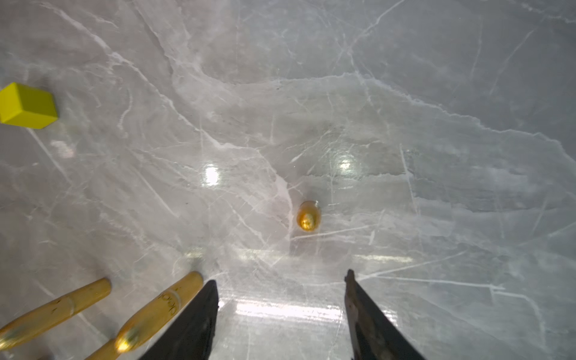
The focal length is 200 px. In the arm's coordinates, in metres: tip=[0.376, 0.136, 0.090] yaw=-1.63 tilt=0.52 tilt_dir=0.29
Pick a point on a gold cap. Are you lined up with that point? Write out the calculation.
Gold cap: pixel (308, 216)
Where the gripper would land: (300, 241)
Error right in the image ≈ 0.009 m
Error up in the image ≈ 0.026 m
Image right, in the arm's axes = (cos(yaw), sin(yaw)) = (cos(-1.63), sin(-1.63)) = (-0.059, -0.998)
Image up, in the arm's axes = (-sin(yaw), cos(yaw)) = (0.998, -0.059)
Move = error right × image right + error up × image up = 0.009 × (-0.059, -0.998) + 0.026 × (0.998, -0.059) = (0.025, -0.011) m
New position = tip + move = (0.376, 0.136) + (0.025, -0.011) = (0.401, 0.125) m
Distance to move = √(0.025² + (-0.011)²) = 0.027 m
Lined up (within 0.02 m)? 0.027 ≥ 0.02, so no
